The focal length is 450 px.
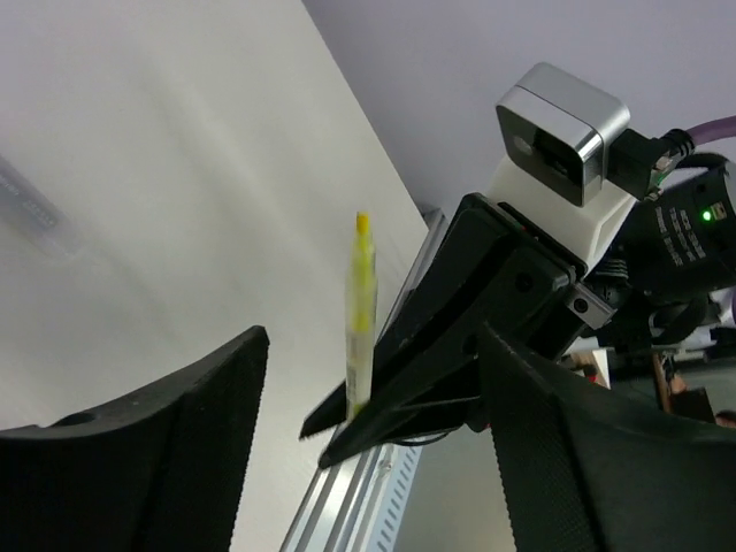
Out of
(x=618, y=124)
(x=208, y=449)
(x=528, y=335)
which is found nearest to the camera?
(x=208, y=449)

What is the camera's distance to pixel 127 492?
0.067 metres

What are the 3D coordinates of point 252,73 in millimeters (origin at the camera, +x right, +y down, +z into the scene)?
(-126, -211, 460)

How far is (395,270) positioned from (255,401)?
0.467 meters

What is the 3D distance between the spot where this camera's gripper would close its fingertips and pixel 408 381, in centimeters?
4.9

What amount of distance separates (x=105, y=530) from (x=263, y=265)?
0.349 meters

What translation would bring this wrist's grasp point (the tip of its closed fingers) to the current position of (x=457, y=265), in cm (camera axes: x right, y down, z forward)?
(3.7, -2.4, 4.3)

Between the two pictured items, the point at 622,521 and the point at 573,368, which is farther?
the point at 573,368

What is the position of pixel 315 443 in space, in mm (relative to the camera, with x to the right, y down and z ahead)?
(-53, 149, 404)

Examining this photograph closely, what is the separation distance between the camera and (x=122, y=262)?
29.9 cm

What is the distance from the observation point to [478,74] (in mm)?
622

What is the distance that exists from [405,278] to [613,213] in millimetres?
444

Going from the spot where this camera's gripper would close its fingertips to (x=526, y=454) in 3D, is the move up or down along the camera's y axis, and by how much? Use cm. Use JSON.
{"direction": "down", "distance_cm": 2.2}

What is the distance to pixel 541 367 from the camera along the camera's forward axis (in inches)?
4.07

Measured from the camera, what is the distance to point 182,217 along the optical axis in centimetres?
34.7

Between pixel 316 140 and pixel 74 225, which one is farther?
pixel 316 140

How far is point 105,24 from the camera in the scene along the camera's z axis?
334 millimetres

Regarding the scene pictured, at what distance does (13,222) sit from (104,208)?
0.178 ft

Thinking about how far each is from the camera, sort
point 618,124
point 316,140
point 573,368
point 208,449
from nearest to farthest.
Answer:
point 208,449 → point 618,124 → point 316,140 → point 573,368

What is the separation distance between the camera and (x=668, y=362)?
11.379ft

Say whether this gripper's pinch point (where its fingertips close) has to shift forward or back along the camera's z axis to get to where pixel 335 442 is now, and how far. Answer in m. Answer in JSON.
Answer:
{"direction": "forward", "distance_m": 0.041}

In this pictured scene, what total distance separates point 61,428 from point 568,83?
0.172 meters

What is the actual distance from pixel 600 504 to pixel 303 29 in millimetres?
620

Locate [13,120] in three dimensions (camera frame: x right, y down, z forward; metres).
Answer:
(-0.217, -0.095, 0.267)

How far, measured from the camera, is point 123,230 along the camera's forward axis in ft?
1.003

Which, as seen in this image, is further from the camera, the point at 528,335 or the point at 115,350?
the point at 115,350

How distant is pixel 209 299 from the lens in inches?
13.74
